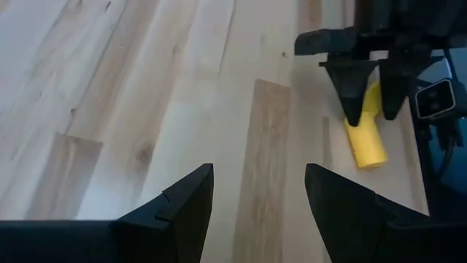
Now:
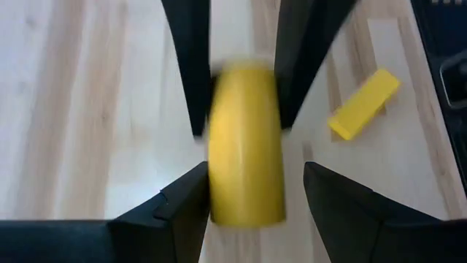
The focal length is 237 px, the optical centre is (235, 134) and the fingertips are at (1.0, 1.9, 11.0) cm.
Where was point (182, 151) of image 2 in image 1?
[238, 97]
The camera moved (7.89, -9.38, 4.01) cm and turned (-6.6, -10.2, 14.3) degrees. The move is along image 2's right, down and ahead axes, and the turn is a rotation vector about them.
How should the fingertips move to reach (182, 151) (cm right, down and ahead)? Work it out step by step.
Same point in image 1: (238, 97)
Lens distortion: small
Without the rotation = (238, 97) rotated by (6.6, 10.2, -14.3) degrees = (268, 63)
Shift in y = 63 - 151 = -88 px
Pixels from centre = 63 - 134 = -71 px
Depth = (focal length · move down - pixels from centre · move ahead) / shift = (237 · (-9.38) - (-71) · 4.01) / (-88) = (-2223.06 - (-284.71)) / (-88) = -1938.35 / (-88) = 22.0 cm
Right of the camera = (x - centre x) · depth / focal length = (182 - 235) · 22.0 / 237 = -4.9 cm
Down from the camera = (y - centre y) · depth / focal length = (151 - 134) · 22.0 / 237 = 1.6 cm
Offset = (right, down, depth) - fingertips = (-4.9, 1.6, 22.0) - (1.0, 1.9, 11.0) = (-5.9, -0.3, 11.0) cm
Is that point where the fingertips would close? no
